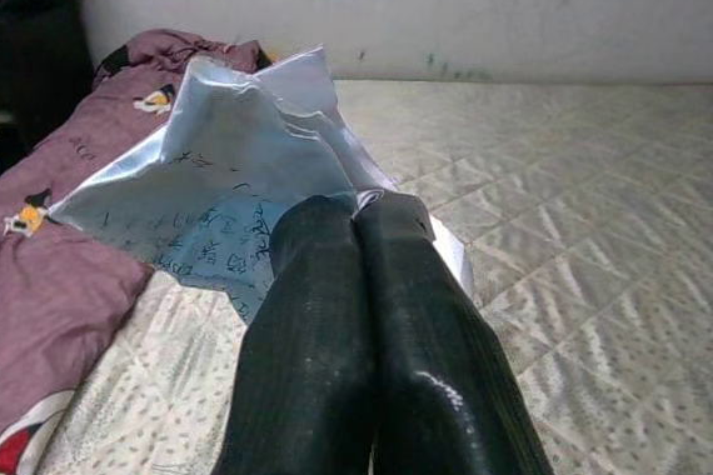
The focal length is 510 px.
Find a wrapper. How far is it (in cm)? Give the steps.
Pixel: (225, 184)
Edges: (146, 260), (333, 86)
Size in the image = sqrt((333 - 146)^2 + (260 - 86)^2) = 255 px
Actual size: about 5.5 cm
Depth = focal length * actual size / size in the image = 510 * 5.5 / 255 = 11.0 cm
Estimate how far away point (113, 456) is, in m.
0.487
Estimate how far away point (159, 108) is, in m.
1.105
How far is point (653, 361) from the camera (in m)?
0.555
